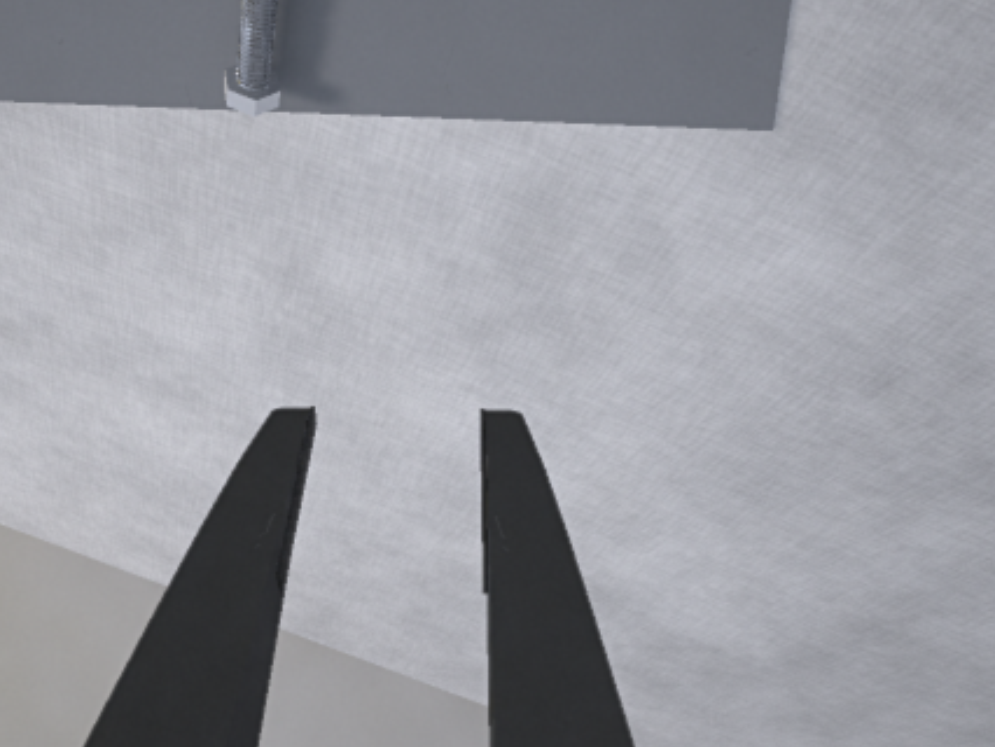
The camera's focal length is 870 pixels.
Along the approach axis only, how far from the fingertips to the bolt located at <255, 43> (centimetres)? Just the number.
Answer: 8.7
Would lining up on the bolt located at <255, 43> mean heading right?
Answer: no
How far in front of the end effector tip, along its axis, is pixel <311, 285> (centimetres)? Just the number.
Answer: 11.9
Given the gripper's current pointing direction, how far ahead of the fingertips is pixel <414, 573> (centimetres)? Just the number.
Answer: 15.9
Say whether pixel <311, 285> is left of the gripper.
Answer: yes
